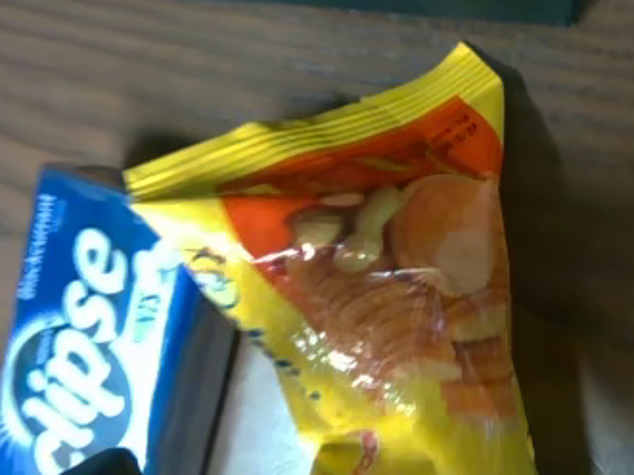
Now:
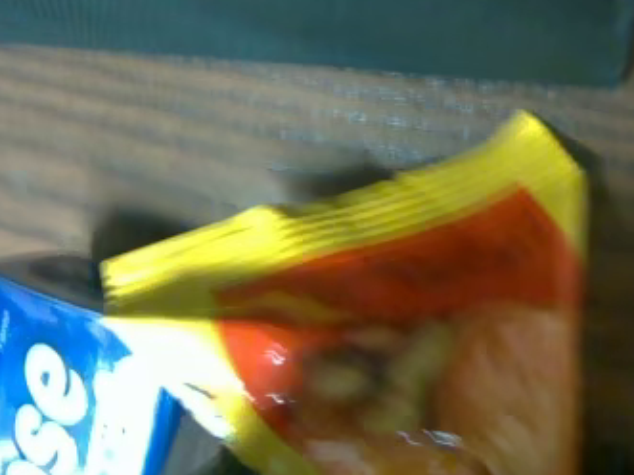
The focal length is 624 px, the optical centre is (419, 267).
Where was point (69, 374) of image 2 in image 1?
[113, 253]
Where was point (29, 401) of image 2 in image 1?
[77, 277]
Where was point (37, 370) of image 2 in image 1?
[85, 250]
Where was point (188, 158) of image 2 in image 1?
[213, 87]
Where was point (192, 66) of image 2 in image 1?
[219, 8]
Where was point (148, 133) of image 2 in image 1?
[178, 65]
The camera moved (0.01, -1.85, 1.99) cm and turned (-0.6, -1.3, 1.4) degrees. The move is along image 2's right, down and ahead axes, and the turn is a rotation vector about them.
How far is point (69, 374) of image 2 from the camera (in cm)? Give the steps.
In image 1: (113, 253)
Lens distortion: small
Without the rotation = (113, 253) rotated by (0.6, 1.3, -1.4) degrees = (130, 254)
Disparity in y = 254 - 374 = -120 px
Pixels from centre = 254 - 267 = -13 px
Depth = (focal length * move down - pixels from centre * move ahead) / disparity = (624 * (-1.85) - (-13) * 1.99) / (-120) = (-1154.4 - (-25.87)) / (-120) = -1128.53 / (-120) = 9.4 cm
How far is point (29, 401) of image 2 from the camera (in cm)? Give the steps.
In image 1: (77, 277)
Lens distortion: small
Without the rotation = (77, 277) rotated by (0.6, 1.3, -1.4) degrees = (96, 278)
Disparity in y = 278 - 401 = -123 px
Pixels from centre = 278 - 267 = 11 px
Depth = (focal length * move down - pixels from centre * move ahead) / disparity = (624 * (-1.85) - 11 * 1.99) / (-123) = (-1154.4 - 21.89) / (-123) = -1176.29 / (-123) = 9.6 cm
